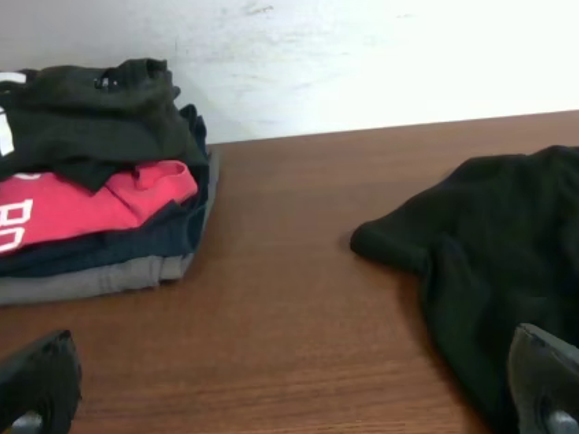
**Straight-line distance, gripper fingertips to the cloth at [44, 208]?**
0.333m.

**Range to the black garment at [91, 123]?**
I'd say 0.380m.

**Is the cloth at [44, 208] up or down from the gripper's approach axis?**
Move down.

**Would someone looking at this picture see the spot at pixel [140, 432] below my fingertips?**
Yes.

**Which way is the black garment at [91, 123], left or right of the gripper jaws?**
For the black garment at [91, 123], it's left.

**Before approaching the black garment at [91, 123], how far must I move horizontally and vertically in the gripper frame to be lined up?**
You'd move 0.177m to the left and 0.041m down.

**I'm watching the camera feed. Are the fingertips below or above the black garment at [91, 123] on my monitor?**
In the image, the fingertips are below the black garment at [91, 123].

